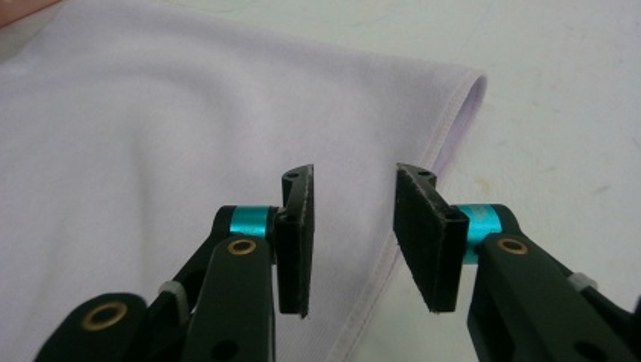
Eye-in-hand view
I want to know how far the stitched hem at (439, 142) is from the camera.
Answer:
The stitched hem at (439, 142) lies at roughly 0.182 m from the camera.
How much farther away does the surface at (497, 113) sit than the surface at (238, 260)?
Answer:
From the viewpoint, the surface at (497, 113) is farther than the surface at (238, 260) by approximately 0.129 m.
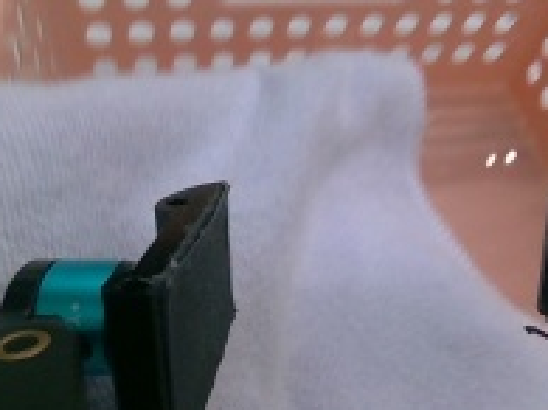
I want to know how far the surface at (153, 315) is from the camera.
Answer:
The surface at (153, 315) lies at roughly 0.071 m from the camera.
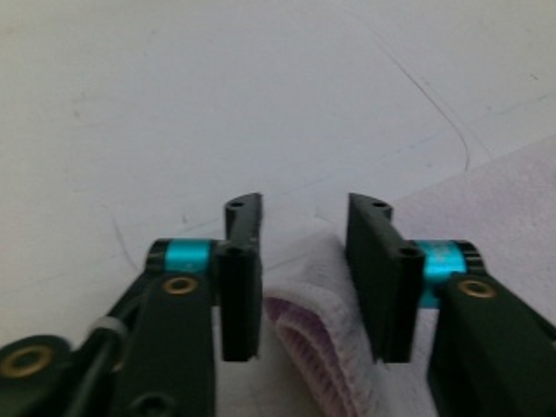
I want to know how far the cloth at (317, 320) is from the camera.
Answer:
The cloth at (317, 320) lies at roughly 0.087 m from the camera.
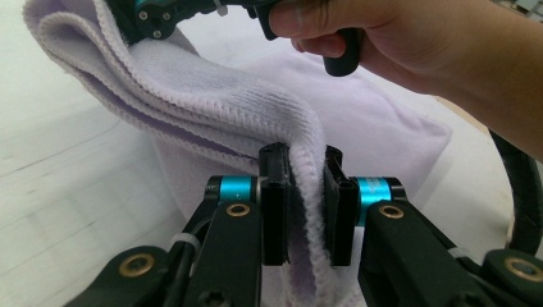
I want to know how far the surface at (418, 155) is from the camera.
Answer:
The surface at (418, 155) lies at roughly 0.281 m from the camera.
